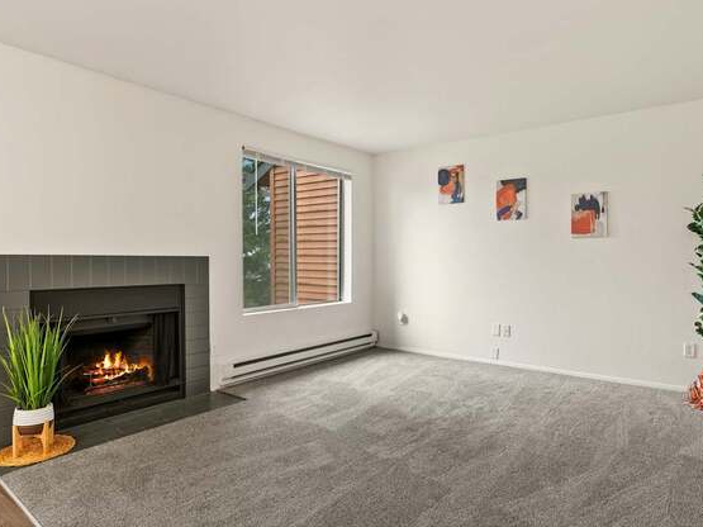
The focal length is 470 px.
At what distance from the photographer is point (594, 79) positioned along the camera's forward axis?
3.37m

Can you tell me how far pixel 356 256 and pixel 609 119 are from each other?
3.07 meters

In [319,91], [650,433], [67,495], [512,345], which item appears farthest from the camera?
[512,345]

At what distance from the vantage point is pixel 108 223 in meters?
3.50

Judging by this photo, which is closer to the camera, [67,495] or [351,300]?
[67,495]

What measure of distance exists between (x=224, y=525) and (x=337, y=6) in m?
2.57

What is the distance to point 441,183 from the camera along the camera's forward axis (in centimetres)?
536

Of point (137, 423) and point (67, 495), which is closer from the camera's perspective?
point (67, 495)

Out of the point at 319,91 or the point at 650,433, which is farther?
the point at 319,91

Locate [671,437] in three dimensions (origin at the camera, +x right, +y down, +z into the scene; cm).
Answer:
(207, 113, 292)

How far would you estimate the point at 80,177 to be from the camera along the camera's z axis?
336 cm

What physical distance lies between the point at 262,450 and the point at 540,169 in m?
3.68

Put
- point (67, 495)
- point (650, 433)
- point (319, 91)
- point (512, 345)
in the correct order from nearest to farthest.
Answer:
point (67, 495) → point (650, 433) → point (319, 91) → point (512, 345)

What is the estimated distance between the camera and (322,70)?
10.9 feet

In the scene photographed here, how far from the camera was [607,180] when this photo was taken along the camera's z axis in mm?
4239

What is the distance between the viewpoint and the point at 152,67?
333cm

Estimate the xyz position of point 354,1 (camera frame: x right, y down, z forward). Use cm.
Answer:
(2, -135, 242)

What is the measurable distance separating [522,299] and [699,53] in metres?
2.60

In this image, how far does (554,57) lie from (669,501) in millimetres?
2650

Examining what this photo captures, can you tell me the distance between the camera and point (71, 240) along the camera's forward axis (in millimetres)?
3314

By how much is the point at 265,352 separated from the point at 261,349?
0.18ft

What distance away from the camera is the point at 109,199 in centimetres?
350

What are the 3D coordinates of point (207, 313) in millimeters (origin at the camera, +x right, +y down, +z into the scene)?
(-1241, 432, 4100)
